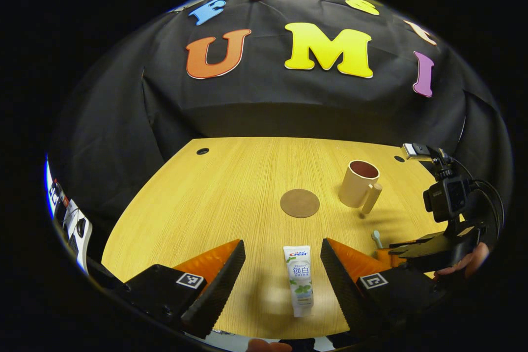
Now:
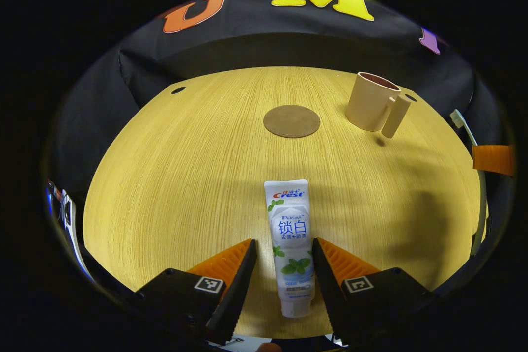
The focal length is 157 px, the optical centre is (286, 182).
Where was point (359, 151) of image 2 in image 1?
[345, 225]
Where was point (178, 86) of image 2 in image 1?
[202, 145]
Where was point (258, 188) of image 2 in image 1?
[279, 251]
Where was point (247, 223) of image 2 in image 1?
[272, 270]
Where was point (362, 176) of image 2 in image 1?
[345, 242]
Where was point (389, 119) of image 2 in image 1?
[368, 200]
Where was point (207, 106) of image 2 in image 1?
[234, 180]
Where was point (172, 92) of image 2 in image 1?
[197, 151]
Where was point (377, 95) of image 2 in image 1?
[361, 183]
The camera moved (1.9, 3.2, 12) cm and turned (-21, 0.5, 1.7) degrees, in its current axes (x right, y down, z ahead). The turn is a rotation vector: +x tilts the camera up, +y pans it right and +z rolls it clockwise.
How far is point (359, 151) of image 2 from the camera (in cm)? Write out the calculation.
Match in image 1: (345, 225)
Lens distortion: too large to triangulate
Depth ≈ 20.2 cm
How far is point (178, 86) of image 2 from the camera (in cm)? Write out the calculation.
Match in image 1: (202, 145)
Lens distortion: too large to triangulate
Depth ≈ 36.4 cm
